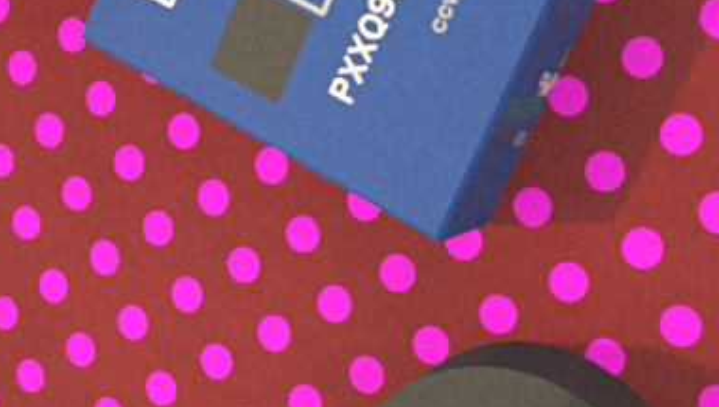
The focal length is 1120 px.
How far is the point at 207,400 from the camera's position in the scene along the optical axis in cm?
21.3

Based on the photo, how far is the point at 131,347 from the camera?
219 millimetres

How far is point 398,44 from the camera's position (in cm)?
16.4

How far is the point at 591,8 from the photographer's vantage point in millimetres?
175

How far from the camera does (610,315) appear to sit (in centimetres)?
17.9
